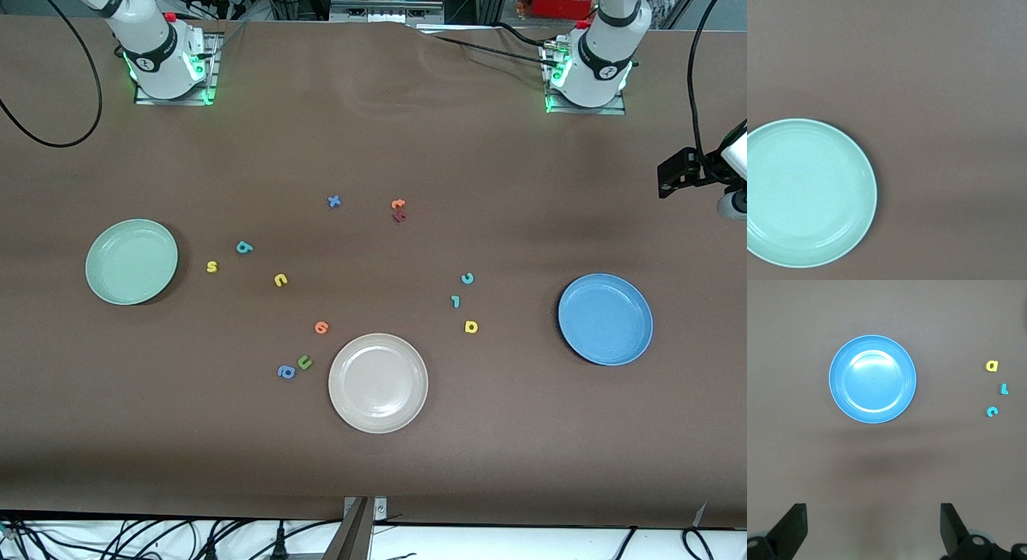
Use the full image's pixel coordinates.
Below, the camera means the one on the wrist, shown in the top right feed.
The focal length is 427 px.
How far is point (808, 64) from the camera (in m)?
0.52
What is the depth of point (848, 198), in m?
0.56
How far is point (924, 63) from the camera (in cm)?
52.2
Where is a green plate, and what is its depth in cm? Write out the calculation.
Pixel: (798, 192)
Endpoints: (798, 119), (798, 267)
Size in the image = 267 - 119 = 148 px
Real size ≈ 19.6 cm
Distance = focal length · real size / size in the image = 427 · 19.6 / 148 = 56.5 cm
